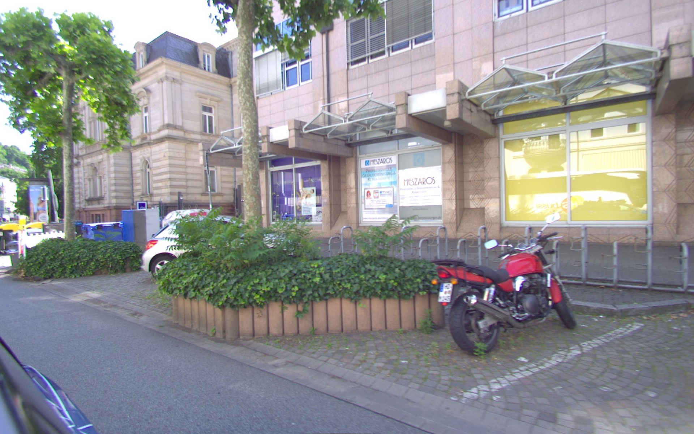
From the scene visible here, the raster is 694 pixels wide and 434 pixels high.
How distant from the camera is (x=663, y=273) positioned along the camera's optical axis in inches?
239

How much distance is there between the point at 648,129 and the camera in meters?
9.49

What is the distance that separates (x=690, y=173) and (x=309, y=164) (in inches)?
488

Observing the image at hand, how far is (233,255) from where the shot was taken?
5.43 m

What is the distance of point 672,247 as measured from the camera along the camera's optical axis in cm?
842

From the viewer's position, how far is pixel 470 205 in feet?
40.3

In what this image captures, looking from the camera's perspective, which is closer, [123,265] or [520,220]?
[123,265]

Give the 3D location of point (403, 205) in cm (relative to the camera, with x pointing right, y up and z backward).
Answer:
(227, 38, -1325)

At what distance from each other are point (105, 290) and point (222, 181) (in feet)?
72.8

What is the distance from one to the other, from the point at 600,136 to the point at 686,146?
180 cm

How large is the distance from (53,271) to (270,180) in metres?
9.65

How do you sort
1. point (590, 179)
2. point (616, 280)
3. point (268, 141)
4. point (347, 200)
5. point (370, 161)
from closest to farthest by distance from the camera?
point (616, 280) < point (590, 179) < point (268, 141) < point (370, 161) < point (347, 200)

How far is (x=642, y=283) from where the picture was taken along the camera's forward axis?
18.1 feet

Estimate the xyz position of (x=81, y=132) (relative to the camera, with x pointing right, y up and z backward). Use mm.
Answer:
(-8276, 2580, -11472)

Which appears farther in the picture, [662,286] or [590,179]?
[590,179]

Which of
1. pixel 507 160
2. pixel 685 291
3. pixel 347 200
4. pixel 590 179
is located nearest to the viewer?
pixel 685 291

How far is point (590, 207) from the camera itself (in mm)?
10309

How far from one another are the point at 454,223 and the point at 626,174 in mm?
4730

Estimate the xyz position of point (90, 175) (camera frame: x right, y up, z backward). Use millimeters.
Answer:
(-21549, 3379, -30997)

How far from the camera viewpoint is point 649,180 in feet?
31.2

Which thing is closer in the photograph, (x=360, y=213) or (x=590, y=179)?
(x=590, y=179)

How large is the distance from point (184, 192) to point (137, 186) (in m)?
5.29

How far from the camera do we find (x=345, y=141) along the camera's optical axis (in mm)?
13890
